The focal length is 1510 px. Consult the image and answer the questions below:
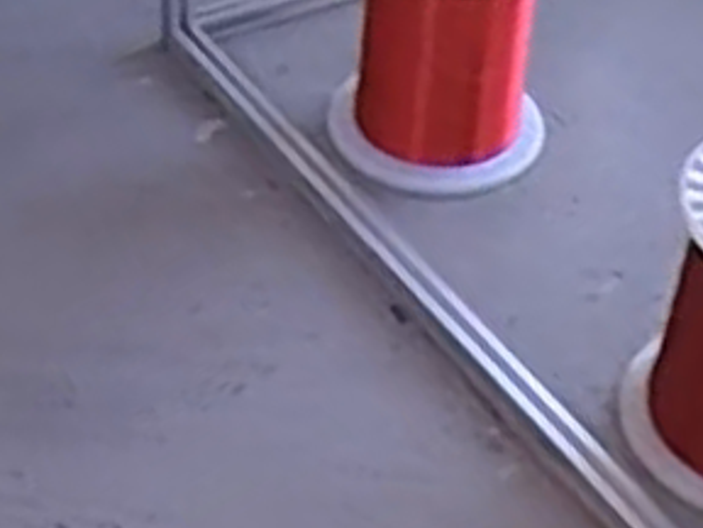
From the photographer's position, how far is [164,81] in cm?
153.9

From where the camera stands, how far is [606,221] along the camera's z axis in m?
1.41

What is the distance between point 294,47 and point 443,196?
0.869 feet

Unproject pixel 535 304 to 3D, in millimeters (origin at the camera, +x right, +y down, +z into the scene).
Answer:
(160, 34, 1315)

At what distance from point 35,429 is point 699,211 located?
0.54 meters

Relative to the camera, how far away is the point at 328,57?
5.088 ft

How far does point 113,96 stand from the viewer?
1514 millimetres

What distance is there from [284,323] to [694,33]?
0.61m

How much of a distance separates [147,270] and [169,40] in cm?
31.3

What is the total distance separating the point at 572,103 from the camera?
4.993ft

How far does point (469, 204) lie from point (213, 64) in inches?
12.76

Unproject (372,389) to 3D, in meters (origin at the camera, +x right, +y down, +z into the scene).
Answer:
(0.017, 0.102, 1.246)

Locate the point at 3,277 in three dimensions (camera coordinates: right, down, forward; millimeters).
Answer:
(-305, 11, 1327)

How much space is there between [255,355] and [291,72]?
38.8 centimetres

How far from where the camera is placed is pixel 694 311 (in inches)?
44.54

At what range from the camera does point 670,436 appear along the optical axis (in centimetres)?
119.1

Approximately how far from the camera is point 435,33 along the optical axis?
134.8cm

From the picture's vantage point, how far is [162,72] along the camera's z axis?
5.085ft
